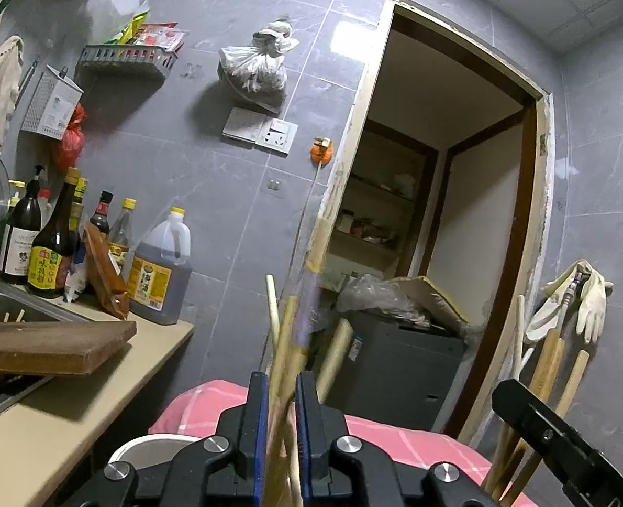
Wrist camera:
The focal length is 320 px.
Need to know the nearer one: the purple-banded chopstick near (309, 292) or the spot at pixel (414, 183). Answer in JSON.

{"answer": "purple-banded chopstick near (309, 292)"}

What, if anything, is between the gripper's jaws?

Long, pale wooden sticks

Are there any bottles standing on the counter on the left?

Yes, several bottles

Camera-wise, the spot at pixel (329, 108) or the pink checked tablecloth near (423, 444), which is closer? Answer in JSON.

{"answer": "pink checked tablecloth near (423, 444)"}

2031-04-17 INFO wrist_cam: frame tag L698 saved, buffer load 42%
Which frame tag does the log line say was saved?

The log line says frame tag L698 was saved.

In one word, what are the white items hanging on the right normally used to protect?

Hands

